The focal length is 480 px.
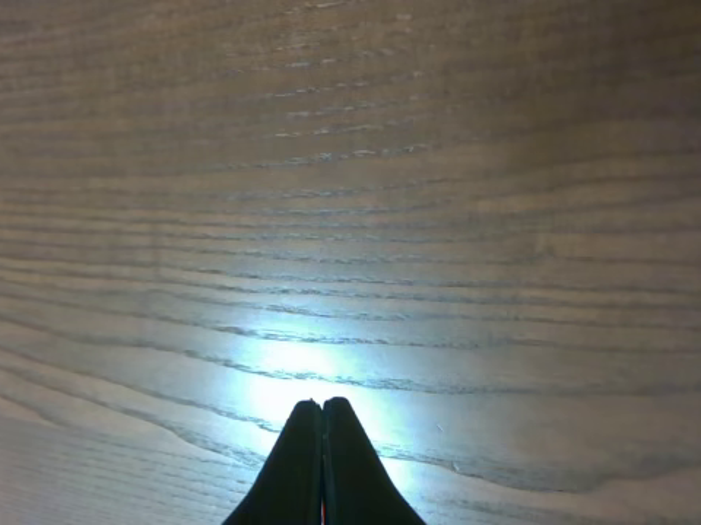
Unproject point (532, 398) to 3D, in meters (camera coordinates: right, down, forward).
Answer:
(0.062, 0.047, 0.167)

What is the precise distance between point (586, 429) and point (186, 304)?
0.511ft

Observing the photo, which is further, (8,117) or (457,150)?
(8,117)

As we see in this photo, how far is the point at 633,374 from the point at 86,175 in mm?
216

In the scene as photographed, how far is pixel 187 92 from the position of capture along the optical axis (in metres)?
0.171

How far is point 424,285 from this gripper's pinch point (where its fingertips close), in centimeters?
8.3

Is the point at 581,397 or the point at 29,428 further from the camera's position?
the point at 29,428

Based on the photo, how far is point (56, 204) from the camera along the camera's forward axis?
0.199m

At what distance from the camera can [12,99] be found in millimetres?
192

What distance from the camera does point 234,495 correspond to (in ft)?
0.698

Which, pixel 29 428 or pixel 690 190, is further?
pixel 29 428

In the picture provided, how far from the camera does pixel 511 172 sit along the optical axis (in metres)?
0.151

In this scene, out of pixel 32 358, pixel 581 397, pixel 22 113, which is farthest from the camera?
pixel 32 358

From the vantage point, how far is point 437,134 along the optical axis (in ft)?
0.503

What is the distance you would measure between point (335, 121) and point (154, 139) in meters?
0.074

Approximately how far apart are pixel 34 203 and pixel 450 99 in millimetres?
183

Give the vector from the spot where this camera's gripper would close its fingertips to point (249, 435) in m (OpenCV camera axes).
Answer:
(-0.037, 0.041, 0.108)

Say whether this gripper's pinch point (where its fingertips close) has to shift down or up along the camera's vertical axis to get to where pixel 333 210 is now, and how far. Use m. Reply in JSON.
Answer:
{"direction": "up", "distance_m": 0.053}

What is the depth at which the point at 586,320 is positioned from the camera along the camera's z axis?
0.513 feet

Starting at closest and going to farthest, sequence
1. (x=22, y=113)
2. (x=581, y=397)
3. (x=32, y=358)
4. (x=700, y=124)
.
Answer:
(x=700, y=124)
(x=581, y=397)
(x=22, y=113)
(x=32, y=358)

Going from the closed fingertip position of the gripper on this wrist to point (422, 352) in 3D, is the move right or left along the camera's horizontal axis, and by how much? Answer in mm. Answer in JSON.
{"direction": "right", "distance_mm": 33}

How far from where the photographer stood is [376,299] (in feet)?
0.567

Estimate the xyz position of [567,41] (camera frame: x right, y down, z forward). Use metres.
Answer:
(0.062, -0.063, 0.139)

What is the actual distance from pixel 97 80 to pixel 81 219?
5.9 cm

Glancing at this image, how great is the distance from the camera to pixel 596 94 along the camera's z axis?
0.460 ft

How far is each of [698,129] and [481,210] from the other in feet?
0.199

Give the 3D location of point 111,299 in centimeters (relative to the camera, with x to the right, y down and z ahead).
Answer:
(-10.7, 1.7, 20.4)
